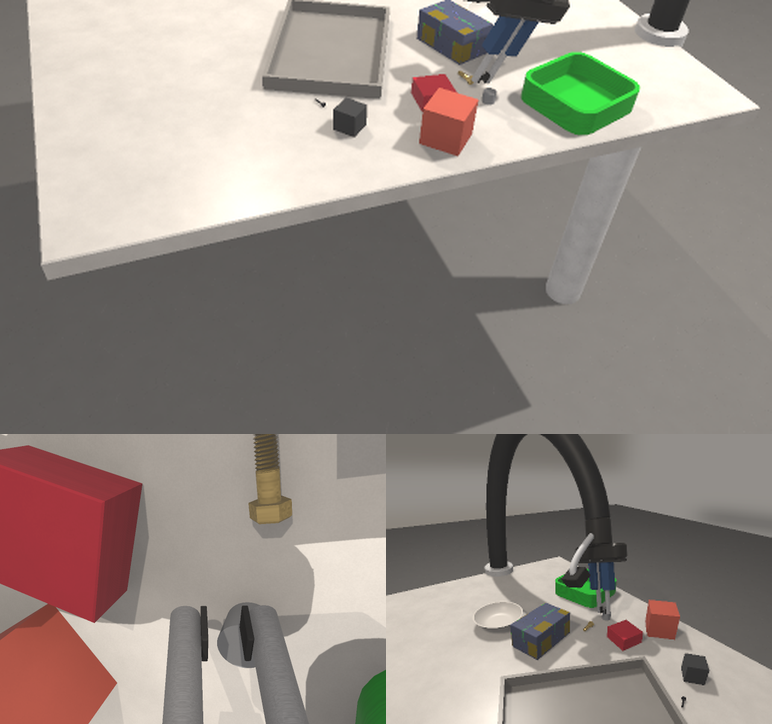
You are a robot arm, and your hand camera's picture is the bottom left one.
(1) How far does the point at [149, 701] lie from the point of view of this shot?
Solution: It's about 0.190 m away.
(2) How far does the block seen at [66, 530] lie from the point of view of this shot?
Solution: It's about 0.117 m away.
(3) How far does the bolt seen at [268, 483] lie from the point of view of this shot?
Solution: It's about 0.106 m away.
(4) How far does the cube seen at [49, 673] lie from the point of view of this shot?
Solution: It's about 0.162 m away.
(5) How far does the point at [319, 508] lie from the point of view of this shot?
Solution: It's about 0.114 m away.
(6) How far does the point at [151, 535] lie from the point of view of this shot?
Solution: It's about 0.140 m away.
